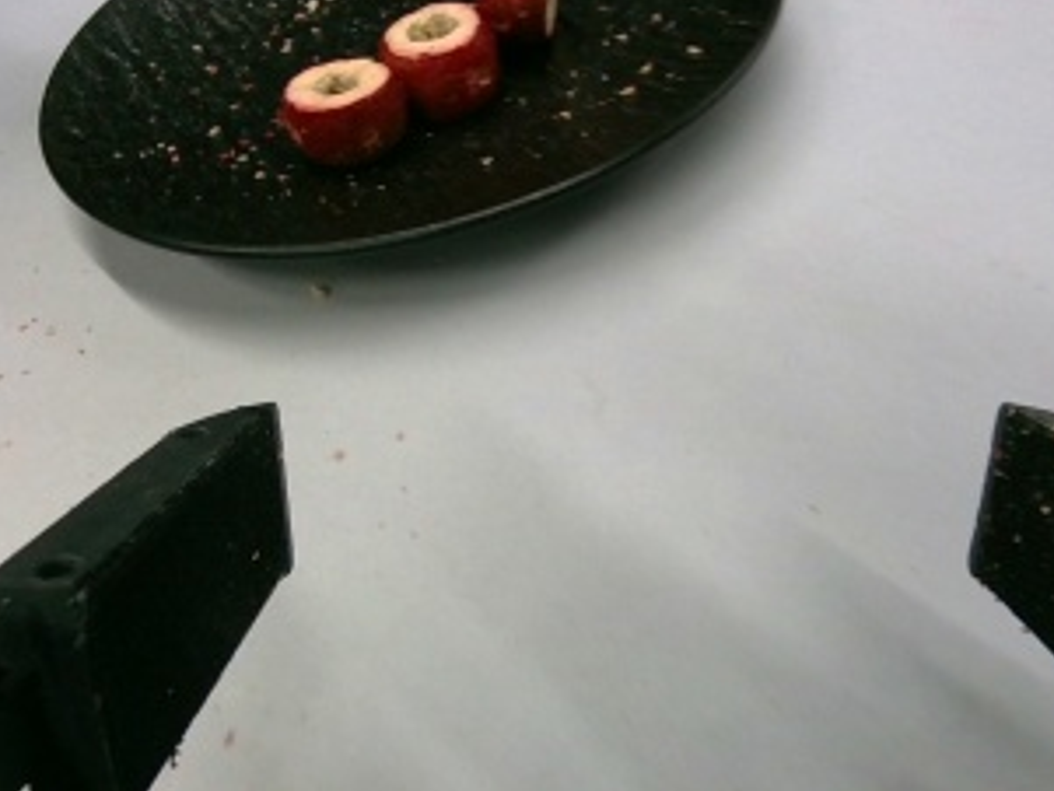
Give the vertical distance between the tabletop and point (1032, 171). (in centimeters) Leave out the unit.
0.0

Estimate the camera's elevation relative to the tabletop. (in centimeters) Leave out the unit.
12.4

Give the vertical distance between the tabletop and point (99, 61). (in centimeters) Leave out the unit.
2.0

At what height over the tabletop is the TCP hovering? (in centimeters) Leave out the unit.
3.0

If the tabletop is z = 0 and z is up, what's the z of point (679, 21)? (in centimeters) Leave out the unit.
1.7

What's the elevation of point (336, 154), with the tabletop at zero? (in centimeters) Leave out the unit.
1.7

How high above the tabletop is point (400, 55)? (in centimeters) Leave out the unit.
2.7

